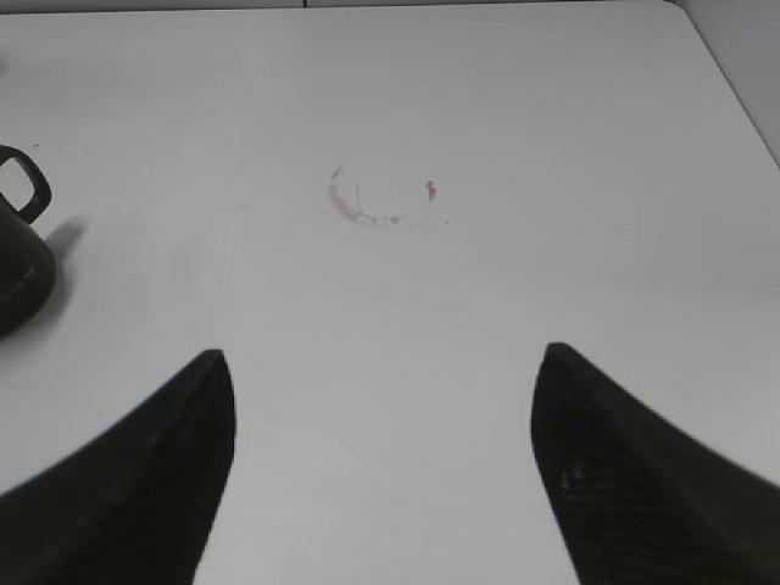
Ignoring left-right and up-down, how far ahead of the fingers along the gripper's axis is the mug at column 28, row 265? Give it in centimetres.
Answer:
about 24.7 centimetres
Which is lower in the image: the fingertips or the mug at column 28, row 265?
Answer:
the fingertips
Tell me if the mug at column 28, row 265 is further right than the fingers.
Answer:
no
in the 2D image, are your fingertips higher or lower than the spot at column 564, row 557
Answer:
higher
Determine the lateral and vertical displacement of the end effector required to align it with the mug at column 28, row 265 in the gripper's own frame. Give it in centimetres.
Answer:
left: 21.7 centimetres and down: 7.8 centimetres
